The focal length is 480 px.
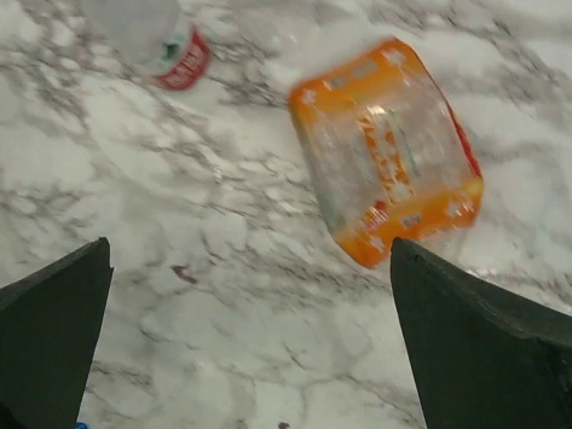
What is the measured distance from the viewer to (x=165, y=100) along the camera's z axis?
1.413 ft

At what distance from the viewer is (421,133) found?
32.8cm

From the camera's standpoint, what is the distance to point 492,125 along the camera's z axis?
1.231ft

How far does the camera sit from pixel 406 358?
369 millimetres

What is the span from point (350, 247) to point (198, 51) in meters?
0.201

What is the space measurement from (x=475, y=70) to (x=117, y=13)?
27.7 cm

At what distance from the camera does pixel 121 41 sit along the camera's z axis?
323 millimetres

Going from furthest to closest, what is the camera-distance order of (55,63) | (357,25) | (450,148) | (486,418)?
1. (55,63)
2. (357,25)
3. (450,148)
4. (486,418)

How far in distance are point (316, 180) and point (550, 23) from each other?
23.2cm

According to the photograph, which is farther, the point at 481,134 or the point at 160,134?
the point at 160,134

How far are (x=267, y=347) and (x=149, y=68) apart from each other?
0.240 metres

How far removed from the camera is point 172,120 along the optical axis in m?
0.427

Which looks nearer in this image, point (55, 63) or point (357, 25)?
point (357, 25)

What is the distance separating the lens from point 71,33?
1.505 feet

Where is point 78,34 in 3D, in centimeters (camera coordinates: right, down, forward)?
(-20.9, -18.1, 45.7)

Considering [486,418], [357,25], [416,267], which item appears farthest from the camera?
[357,25]

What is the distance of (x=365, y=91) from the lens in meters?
0.320

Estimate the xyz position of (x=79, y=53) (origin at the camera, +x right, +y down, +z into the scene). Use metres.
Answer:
(-0.206, -0.160, 0.454)

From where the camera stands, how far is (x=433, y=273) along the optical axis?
11.2cm

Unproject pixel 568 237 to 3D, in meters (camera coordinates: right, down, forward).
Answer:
(0.209, 0.017, 0.357)

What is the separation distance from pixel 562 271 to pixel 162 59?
0.336 meters

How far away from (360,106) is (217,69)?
0.165 meters
